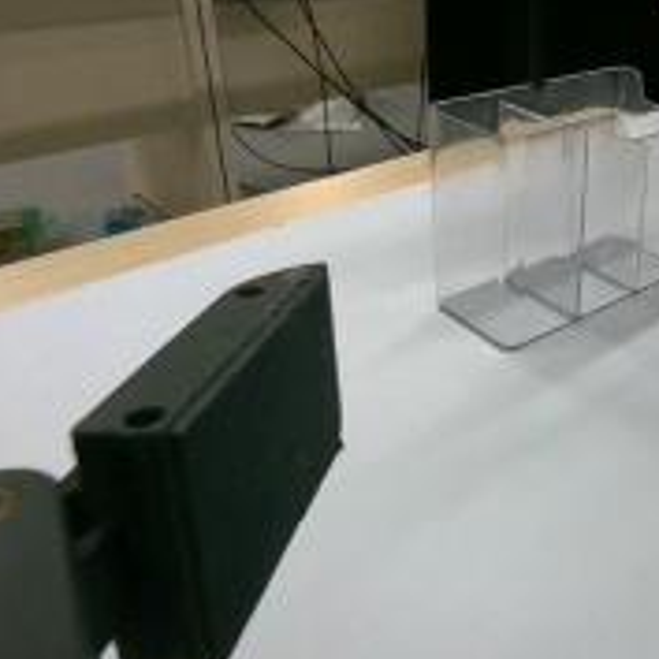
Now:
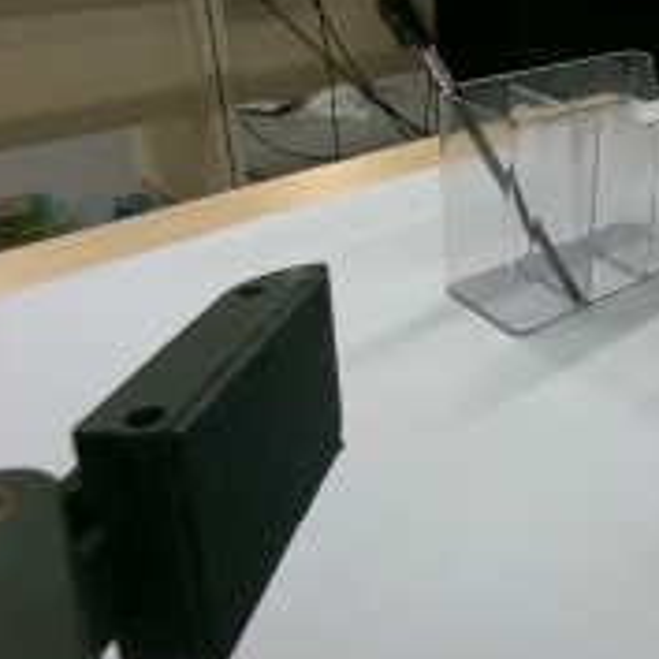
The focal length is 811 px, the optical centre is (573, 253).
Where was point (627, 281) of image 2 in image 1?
[616, 295]
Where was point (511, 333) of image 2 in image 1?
[502, 348]
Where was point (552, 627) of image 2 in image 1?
[541, 643]
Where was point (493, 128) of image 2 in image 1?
[482, 143]
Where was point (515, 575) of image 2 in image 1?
[504, 590]
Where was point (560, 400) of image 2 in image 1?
[550, 414]
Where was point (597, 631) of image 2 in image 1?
[586, 646]
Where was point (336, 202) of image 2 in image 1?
[328, 217]
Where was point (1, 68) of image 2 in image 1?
out of view
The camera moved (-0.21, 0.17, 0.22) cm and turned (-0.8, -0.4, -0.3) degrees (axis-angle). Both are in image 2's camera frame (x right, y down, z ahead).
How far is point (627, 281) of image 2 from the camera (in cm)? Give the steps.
In image 1: (616, 295)
Lens distortion: small
Corrected for the turn = (616, 295) rotated by (0.8, 0.4, 0.3) degrees = (621, 284)
Shift in x = 621 - 627 = -6 px, too small to triangulate
Depth ~ 40.5 cm
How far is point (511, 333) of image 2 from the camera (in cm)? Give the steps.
In image 1: (502, 348)
Lens distortion: small
Corrected for the turn = (502, 348) rotated by (0.8, 0.4, 0.3) degrees = (507, 336)
Shift in x = 507 - 511 = -4 px, too small to triangulate
Depth ~ 37.0 cm
